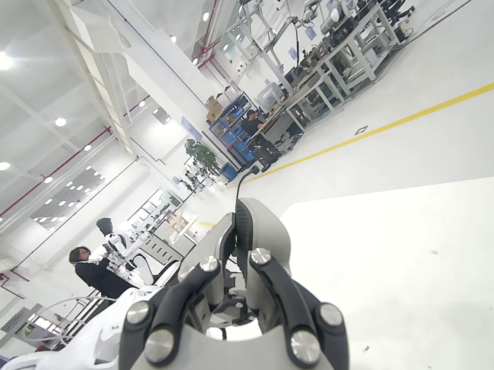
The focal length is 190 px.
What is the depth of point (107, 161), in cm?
653.2
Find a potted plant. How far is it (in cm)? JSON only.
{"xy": [196, 150], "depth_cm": 546.5}
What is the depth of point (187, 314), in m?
0.071
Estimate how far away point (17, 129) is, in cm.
436.4
